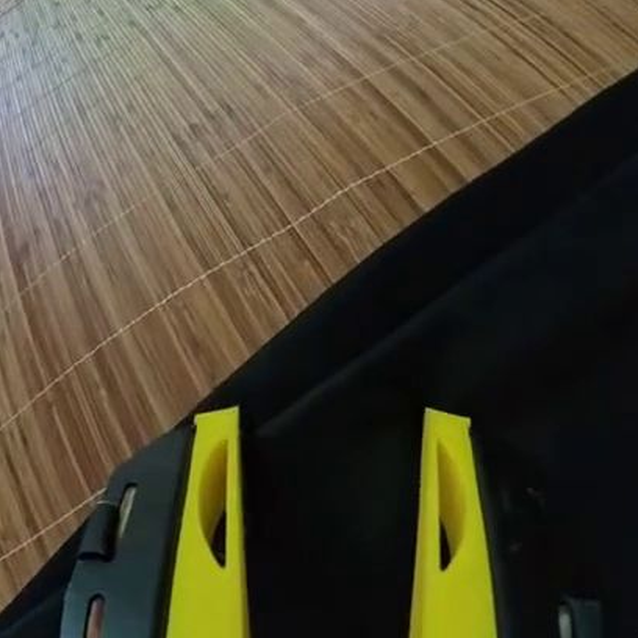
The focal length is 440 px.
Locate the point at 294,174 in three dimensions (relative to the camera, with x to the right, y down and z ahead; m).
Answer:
(-0.015, -0.092, 0.278)

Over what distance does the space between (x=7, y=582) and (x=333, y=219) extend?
1.016ft

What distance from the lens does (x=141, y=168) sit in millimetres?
297

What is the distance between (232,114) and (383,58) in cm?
11.8

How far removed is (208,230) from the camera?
0.889 ft

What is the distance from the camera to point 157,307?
0.844 ft

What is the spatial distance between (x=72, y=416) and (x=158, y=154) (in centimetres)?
18.7

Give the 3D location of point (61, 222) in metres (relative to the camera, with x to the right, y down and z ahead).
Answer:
(-0.183, -0.077, 0.292)

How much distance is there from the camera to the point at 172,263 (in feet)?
0.872

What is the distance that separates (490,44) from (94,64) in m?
0.333

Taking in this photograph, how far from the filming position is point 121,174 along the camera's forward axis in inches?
11.73

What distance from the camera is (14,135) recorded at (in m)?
0.338

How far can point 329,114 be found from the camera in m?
0.293

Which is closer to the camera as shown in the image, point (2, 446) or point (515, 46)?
point (2, 446)

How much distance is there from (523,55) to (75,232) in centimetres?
35.3

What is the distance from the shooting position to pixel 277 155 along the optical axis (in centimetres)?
28.5

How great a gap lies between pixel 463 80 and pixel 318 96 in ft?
0.340

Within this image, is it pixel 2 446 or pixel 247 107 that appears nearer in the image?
pixel 2 446

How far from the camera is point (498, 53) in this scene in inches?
11.90

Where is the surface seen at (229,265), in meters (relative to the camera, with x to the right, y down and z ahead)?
(-0.053, -0.033, 0.260)
